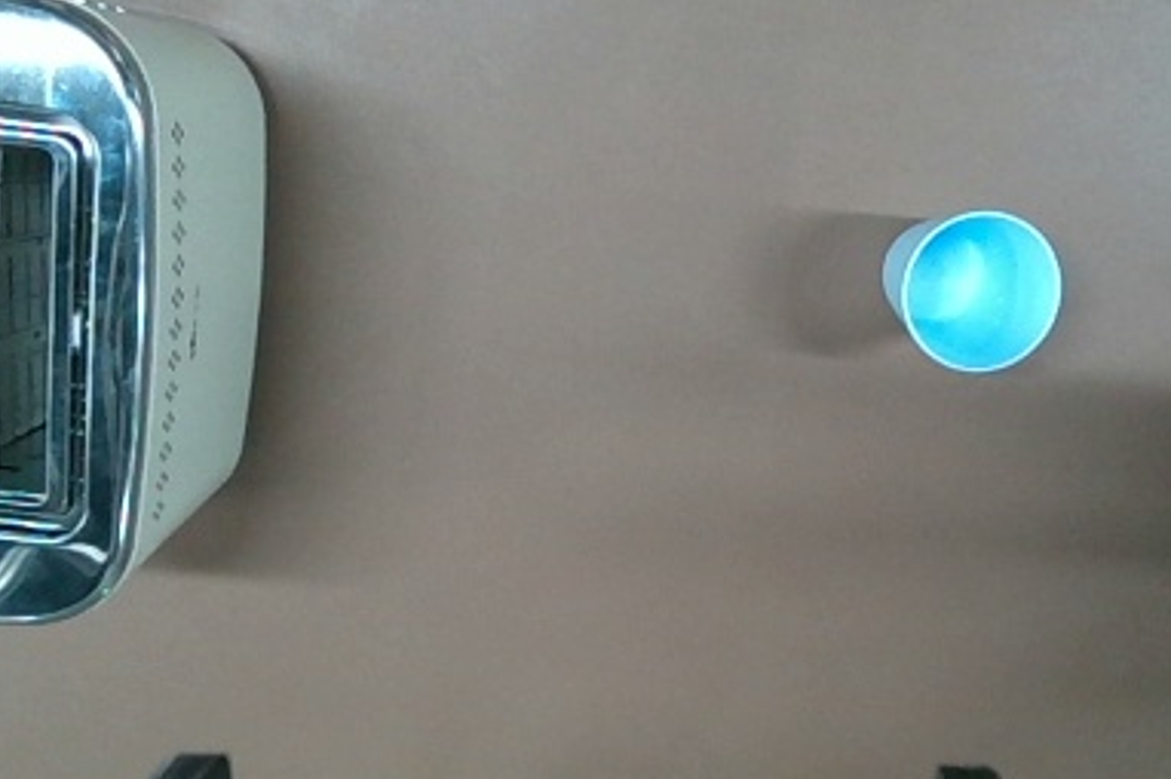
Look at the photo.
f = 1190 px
(1) To place the toaster at the blue cup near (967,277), would a person move it down or up in the picture?
Solution: down
(2) If the robot picked up the toaster, which horizontal direction would it need to carry it to reach the blue cup?
Solution: right
(3) Is the blue cup narrower than 13 cm or not? Return a boolean.
Solution: true
